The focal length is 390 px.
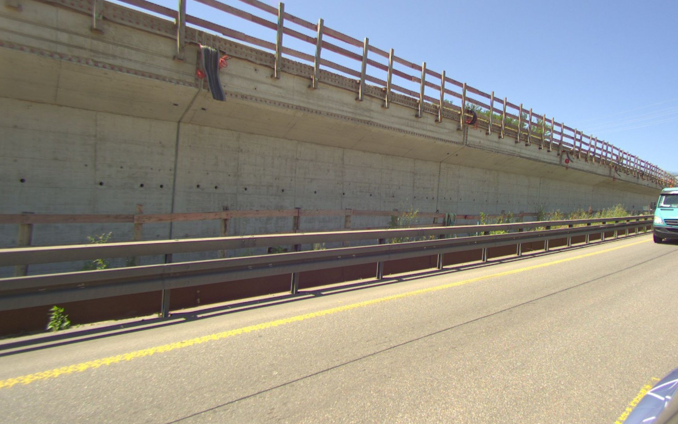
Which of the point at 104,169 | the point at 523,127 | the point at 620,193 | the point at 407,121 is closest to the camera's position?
the point at 104,169

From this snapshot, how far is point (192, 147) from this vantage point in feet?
29.6

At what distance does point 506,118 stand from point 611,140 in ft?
50.1

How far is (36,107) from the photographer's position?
7.19 m

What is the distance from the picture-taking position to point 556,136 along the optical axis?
1978 cm

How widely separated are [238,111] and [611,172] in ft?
93.2

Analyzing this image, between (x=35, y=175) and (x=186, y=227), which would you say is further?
(x=186, y=227)

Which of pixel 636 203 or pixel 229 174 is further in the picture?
pixel 636 203

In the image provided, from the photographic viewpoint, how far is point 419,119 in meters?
12.7

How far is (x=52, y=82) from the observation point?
6.89 m

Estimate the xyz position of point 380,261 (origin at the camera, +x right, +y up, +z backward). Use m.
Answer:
(0.82, -0.94, -7.69)

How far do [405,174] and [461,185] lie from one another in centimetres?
373

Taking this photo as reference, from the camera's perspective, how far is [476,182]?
1716 centimetres

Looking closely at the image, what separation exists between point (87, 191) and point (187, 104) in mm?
2586

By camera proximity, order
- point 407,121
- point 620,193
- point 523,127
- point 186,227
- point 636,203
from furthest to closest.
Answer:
point 636,203
point 620,193
point 523,127
point 407,121
point 186,227

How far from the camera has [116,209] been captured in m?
8.14

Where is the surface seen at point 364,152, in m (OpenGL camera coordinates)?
(0.84, 1.86, -12.60)

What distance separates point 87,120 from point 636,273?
38.6 feet

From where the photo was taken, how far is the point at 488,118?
15.6 m

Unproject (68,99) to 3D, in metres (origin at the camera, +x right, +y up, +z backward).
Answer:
(-5.07, 2.03, -7.34)

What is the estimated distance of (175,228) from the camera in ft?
29.3

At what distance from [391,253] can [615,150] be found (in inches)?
1086
